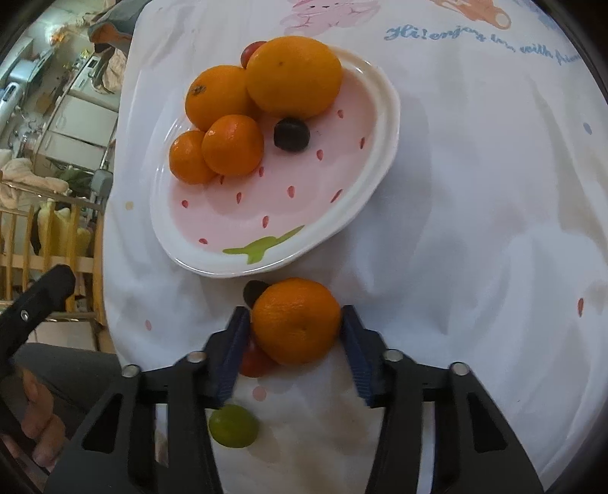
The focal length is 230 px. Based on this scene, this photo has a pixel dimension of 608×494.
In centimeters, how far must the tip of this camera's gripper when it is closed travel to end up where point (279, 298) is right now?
2.8

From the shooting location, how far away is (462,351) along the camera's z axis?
0.084 metres

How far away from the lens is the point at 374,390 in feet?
0.210

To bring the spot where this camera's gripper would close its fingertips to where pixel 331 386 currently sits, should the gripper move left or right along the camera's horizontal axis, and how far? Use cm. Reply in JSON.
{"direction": "right", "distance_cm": 1.8}

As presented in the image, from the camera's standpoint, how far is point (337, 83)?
118 mm

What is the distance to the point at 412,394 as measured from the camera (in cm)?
5.6

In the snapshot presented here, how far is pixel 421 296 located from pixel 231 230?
123mm

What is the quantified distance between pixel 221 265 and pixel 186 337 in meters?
0.081

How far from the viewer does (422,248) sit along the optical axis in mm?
102

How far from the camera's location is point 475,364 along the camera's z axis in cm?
7.8

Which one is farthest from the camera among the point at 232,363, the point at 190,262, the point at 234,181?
the point at 234,181

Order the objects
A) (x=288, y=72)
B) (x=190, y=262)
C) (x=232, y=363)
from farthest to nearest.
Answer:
(x=190, y=262)
(x=288, y=72)
(x=232, y=363)

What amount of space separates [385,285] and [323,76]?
0.406 ft

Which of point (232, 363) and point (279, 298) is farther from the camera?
point (279, 298)

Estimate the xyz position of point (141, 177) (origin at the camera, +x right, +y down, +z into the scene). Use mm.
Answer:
(-166, -81, 204)

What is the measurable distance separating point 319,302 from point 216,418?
104 mm

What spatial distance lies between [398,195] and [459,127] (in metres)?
0.060

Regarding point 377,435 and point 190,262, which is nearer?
point 377,435

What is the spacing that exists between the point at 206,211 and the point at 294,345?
0.120m

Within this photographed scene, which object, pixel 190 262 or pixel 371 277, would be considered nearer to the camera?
pixel 371 277

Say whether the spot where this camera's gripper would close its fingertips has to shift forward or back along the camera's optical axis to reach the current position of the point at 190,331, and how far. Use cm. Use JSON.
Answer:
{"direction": "forward", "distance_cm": 3.2}

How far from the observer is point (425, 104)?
104 mm

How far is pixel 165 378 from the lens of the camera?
0.068m

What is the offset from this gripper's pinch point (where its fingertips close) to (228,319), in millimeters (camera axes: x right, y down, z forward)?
(-46, 9, 20)

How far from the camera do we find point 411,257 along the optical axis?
0.341ft

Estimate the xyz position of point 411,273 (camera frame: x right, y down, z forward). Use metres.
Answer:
(0.057, 0.010, 0.103)

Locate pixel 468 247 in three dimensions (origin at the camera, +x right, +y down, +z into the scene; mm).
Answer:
(84, -3, 91)
